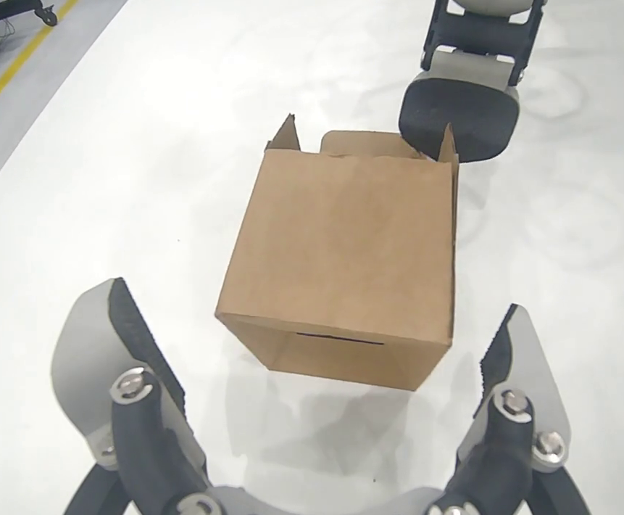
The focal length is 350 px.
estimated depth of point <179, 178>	0.268 meters.
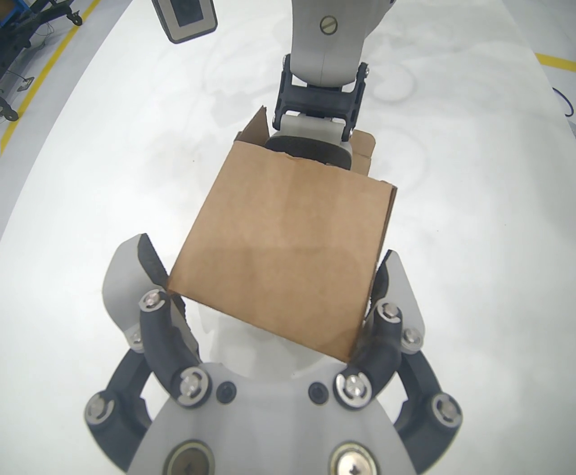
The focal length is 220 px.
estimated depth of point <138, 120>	0.221 meters.
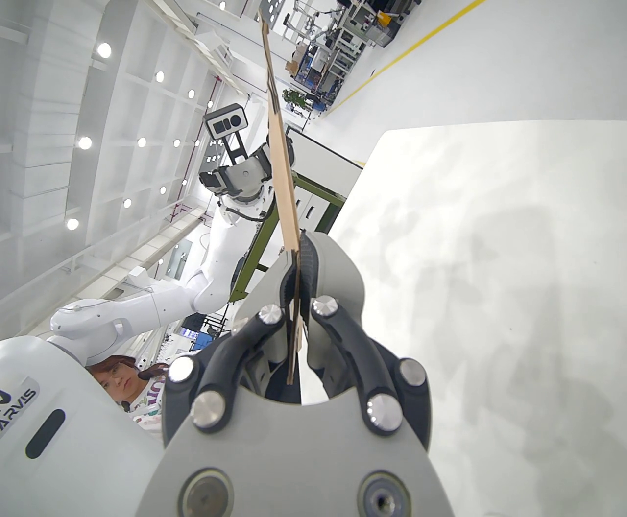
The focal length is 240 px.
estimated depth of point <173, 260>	5.894 meters.
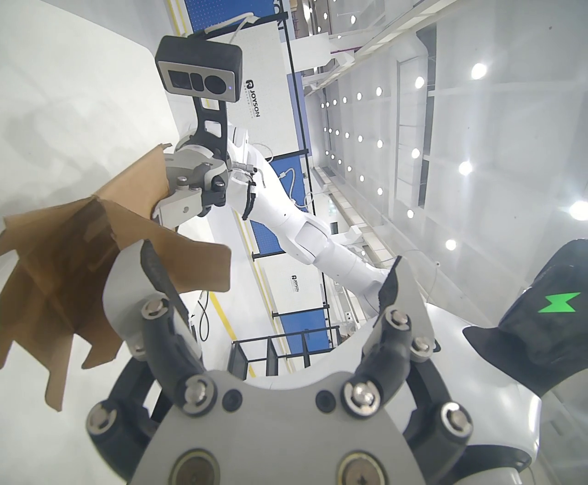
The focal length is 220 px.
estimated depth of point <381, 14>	3.824 meters.
